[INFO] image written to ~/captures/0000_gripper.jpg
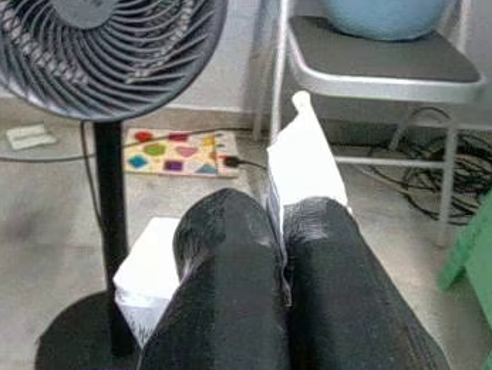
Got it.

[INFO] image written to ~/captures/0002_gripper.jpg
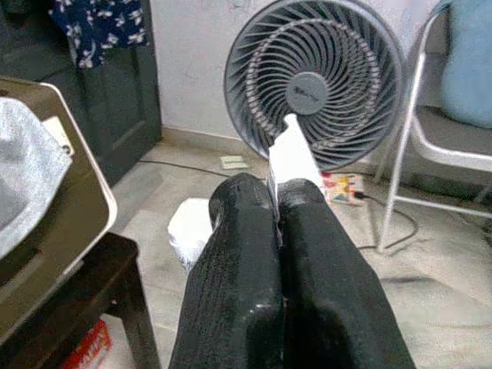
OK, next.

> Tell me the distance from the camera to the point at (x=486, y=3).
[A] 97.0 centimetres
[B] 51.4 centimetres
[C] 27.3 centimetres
A
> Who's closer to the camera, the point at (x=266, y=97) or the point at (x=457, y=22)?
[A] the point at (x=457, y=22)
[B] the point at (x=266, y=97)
B
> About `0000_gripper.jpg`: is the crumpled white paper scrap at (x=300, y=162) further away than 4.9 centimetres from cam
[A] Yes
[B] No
A
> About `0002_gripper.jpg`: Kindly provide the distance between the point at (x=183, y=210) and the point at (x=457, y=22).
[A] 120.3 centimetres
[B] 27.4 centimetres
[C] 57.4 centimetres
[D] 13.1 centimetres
A
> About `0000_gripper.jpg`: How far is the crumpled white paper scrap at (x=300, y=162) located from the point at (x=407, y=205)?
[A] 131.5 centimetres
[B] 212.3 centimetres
A
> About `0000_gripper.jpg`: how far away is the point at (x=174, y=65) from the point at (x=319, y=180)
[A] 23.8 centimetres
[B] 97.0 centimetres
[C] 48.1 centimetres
C
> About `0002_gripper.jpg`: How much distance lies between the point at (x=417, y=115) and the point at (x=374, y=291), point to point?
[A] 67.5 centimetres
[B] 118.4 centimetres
B
